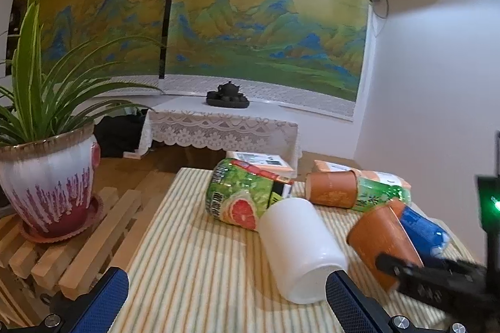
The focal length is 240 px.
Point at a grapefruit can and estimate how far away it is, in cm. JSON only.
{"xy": [240, 192], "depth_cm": 28.6}
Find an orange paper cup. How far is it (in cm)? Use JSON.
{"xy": [378, 232], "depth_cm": 22.2}
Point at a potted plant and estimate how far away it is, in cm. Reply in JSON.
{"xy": [38, 130], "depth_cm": 22.4}
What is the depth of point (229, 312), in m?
0.21
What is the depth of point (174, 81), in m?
1.61
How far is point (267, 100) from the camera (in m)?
1.66
